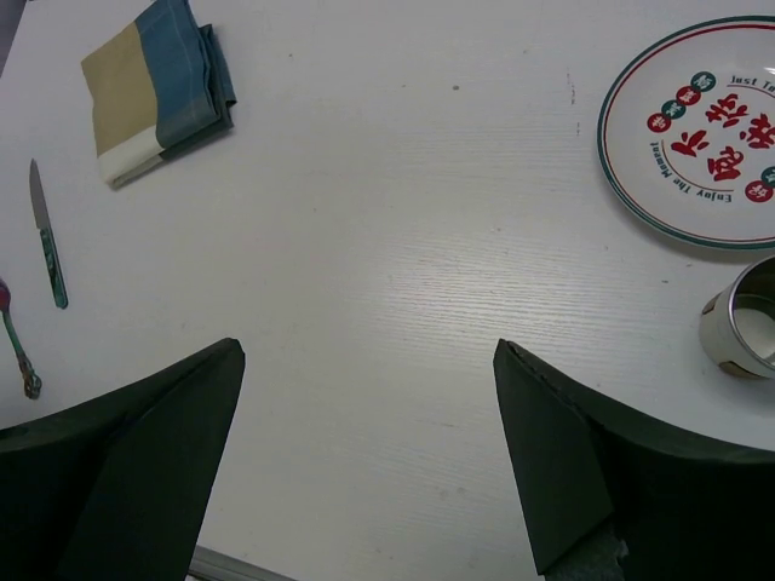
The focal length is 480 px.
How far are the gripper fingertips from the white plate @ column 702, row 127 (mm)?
About 394 millimetres.
